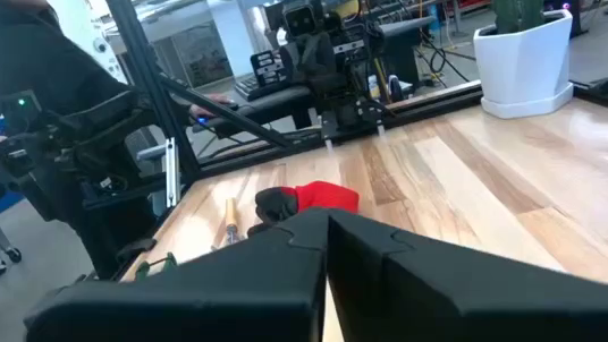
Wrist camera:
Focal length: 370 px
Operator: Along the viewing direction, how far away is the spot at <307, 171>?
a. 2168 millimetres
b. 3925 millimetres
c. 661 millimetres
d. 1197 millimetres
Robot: c
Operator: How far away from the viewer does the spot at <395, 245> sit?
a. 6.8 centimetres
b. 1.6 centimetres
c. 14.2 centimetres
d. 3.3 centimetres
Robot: a
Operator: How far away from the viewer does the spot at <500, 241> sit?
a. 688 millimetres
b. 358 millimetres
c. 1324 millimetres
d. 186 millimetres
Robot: b
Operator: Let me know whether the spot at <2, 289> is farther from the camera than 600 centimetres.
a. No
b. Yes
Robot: a
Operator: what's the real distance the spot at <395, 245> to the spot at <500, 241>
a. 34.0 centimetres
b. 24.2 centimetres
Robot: a
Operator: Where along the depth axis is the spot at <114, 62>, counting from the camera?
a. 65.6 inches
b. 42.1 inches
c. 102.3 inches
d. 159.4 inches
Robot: d
